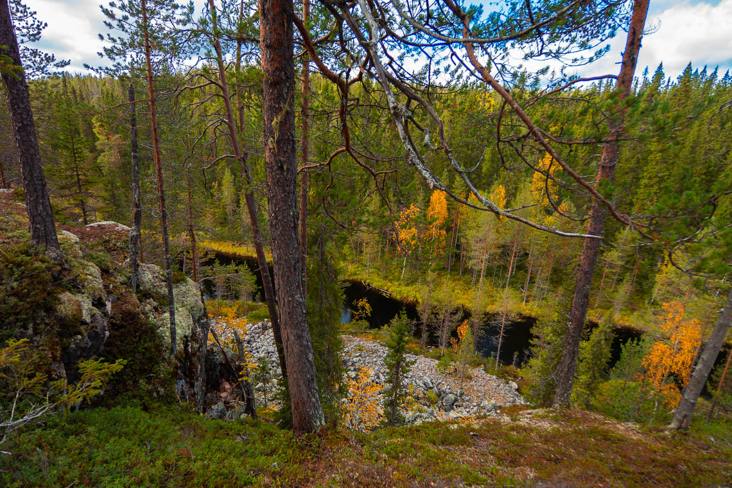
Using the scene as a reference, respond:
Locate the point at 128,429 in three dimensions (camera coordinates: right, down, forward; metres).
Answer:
(-3.35, 2.61, 3.79)

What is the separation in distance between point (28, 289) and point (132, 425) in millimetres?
3045

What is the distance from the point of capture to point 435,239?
13.3ft

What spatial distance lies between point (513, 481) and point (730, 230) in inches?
148

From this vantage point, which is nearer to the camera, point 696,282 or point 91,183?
point 696,282

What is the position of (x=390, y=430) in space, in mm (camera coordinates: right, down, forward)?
(475, 3586, 5164)

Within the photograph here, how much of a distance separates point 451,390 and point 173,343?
55.5 feet

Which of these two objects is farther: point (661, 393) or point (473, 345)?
point (473, 345)

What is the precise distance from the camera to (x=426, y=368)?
2012 cm

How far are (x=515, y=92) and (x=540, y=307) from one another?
28.8m

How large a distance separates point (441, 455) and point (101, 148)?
125 ft

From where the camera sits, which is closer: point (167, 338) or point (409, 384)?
point (167, 338)

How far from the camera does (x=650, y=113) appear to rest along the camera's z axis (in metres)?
2.65

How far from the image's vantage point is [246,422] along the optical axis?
5.64 metres

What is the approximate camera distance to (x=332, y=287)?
8.22m

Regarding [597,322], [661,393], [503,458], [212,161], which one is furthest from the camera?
[597,322]

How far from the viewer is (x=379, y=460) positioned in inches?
156

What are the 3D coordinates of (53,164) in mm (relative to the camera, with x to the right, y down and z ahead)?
(-26257, -6665, 22578)

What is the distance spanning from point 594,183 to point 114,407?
7574 mm

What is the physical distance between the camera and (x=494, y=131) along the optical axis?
384 cm

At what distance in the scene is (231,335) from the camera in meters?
20.1

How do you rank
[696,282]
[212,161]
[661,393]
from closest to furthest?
[696,282], [212,161], [661,393]

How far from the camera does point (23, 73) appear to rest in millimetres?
4602
